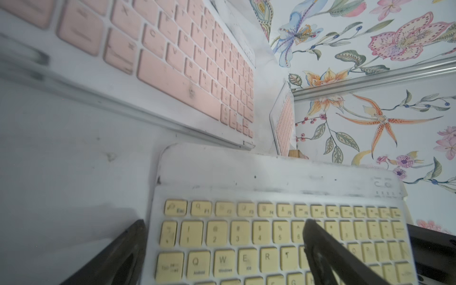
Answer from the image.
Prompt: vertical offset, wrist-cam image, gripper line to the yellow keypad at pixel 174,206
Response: 0.3cm up

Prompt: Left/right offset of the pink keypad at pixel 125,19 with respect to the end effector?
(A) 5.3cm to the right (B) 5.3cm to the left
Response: B

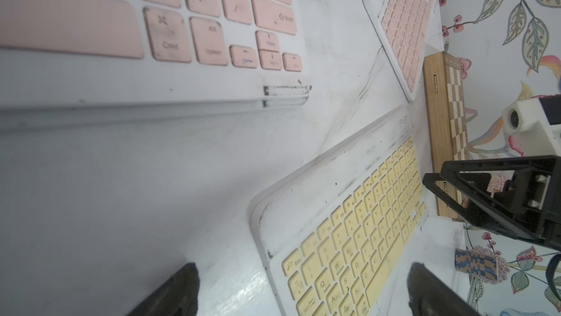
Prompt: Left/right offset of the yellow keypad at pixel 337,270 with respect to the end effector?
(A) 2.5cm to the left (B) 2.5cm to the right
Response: B

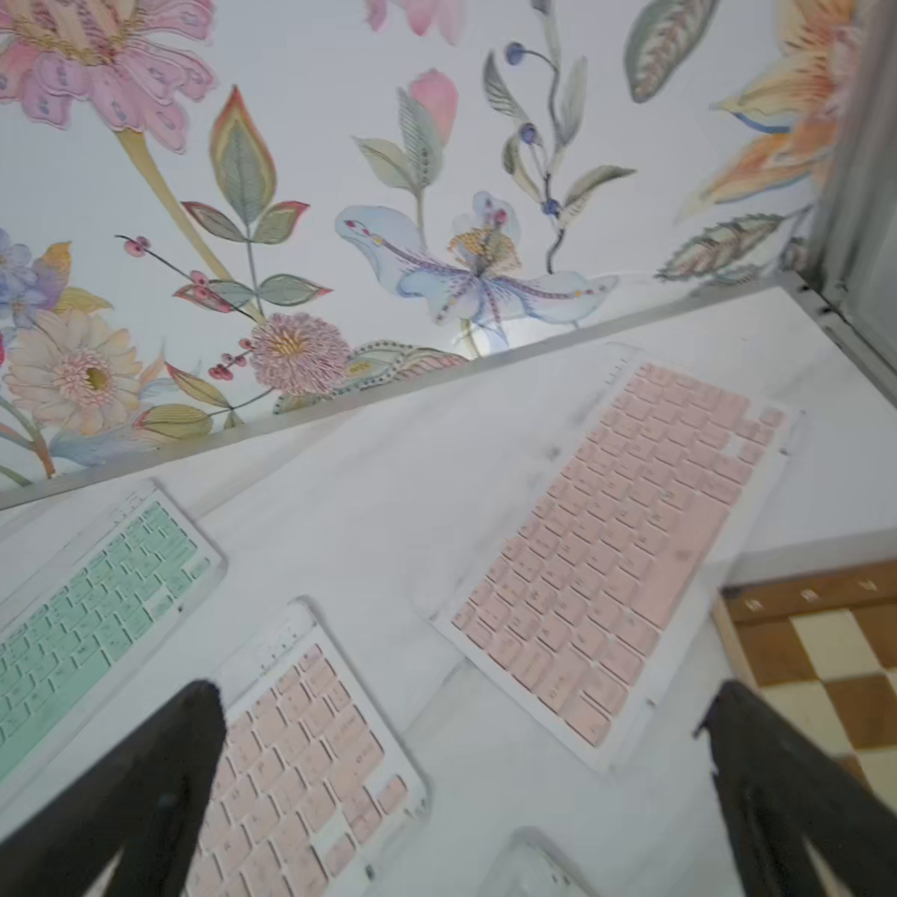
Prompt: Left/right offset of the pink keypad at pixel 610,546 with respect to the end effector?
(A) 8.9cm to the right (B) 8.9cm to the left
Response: A

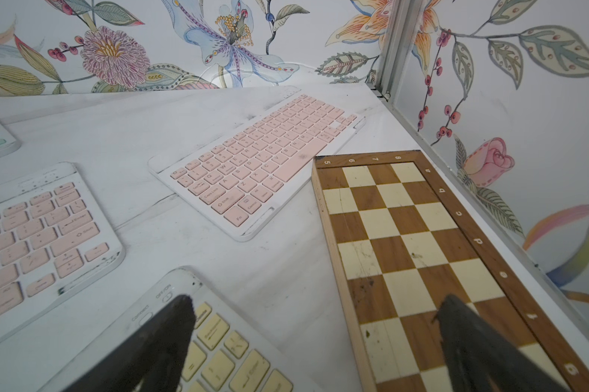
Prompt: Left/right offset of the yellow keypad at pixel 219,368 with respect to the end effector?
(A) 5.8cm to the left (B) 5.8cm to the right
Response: A

